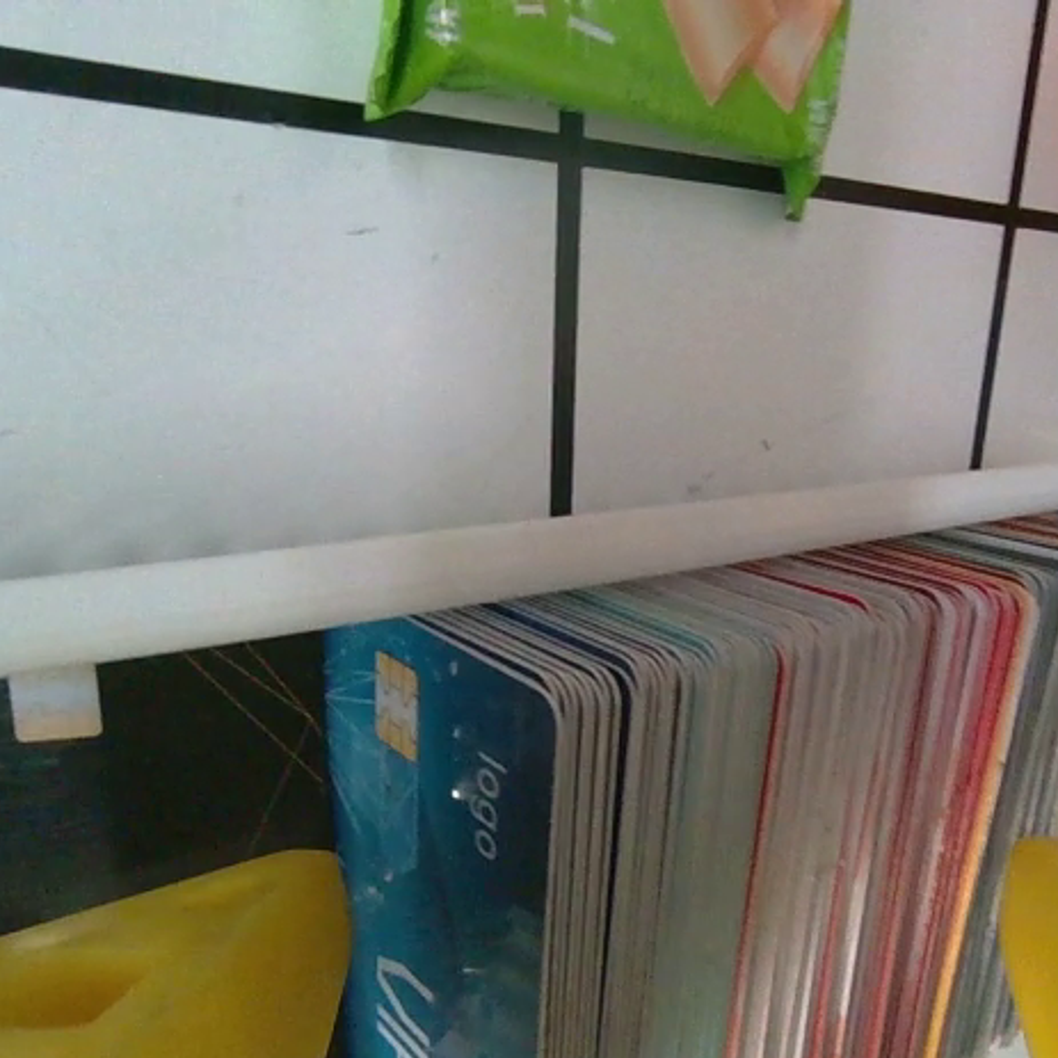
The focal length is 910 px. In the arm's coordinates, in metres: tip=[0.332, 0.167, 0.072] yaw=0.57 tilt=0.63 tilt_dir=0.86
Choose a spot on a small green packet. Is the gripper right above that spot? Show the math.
Small green packet: pixel (736, 74)
Where the gripper would land: (662, 885)
Error right in the image: about 0.041 m
Error up in the image: about 0.086 m
Image right, in the arm's axes = (cos(yaw), sin(yaw)) = (cos(0.57), sin(0.57)) = (0.842, 0.540)
Image up, in the arm's axes = (-sin(yaw), cos(yaw)) = (-0.540, 0.842)
Move = error right * image right + error up * image up = 0.041 * (0.842, 0.540) + 0.086 * (-0.540, 0.842) = (-0.012, 0.095) m
Goal = tip + move = (0.332, 0.167) + (-0.012, 0.095) = (0.320, 0.262) m
Length of the move = sqrt((-0.012)^2 + 0.095^2) = 0.096 m
Lined up (within 0.02 m)? 0.096 >= 0.02, so no
